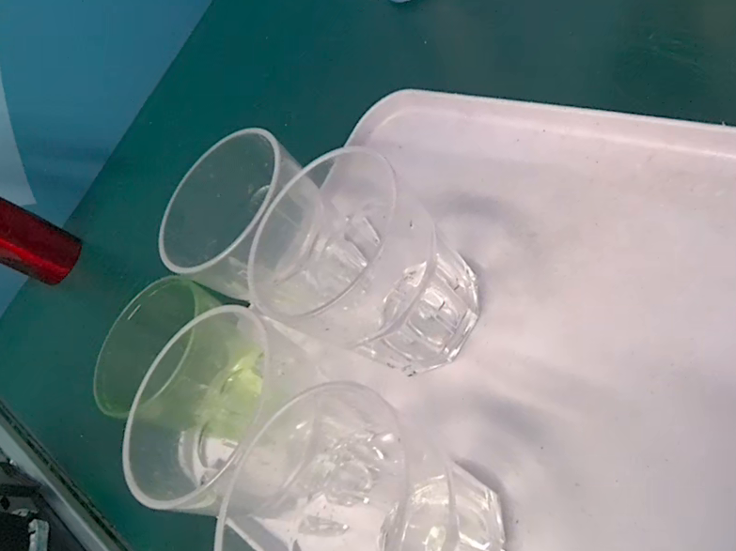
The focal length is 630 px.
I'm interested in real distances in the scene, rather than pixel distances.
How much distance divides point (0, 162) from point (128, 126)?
0.386 ft

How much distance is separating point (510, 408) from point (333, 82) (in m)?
0.323

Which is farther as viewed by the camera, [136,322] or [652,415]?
[136,322]

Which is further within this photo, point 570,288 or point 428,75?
point 428,75

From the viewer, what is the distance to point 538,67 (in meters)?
0.385

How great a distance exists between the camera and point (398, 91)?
43.8 centimetres

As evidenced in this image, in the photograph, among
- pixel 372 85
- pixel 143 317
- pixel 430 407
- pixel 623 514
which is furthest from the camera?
pixel 372 85

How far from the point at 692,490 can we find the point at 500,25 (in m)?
0.314

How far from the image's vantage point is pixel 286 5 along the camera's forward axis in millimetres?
642

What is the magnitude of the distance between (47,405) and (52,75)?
31.8 cm

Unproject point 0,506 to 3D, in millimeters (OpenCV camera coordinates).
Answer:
(-251, 154, 513)

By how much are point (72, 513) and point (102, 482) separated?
2.4 cm

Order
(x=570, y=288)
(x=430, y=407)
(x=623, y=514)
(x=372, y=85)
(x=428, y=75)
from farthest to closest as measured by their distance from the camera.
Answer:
(x=372, y=85) → (x=428, y=75) → (x=430, y=407) → (x=570, y=288) → (x=623, y=514)

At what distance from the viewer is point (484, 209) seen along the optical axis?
357mm

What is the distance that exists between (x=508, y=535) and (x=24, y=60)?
64.6cm

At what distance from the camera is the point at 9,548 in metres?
0.433

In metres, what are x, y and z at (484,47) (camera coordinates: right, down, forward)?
(0.082, -0.146, 0.427)

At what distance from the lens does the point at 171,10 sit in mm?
743

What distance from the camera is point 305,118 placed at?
52.6cm

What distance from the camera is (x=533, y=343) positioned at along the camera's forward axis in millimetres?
299

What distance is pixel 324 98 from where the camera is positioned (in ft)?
1.707

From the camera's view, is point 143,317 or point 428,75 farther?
point 428,75

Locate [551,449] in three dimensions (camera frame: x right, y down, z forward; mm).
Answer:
(82, 72, 270)
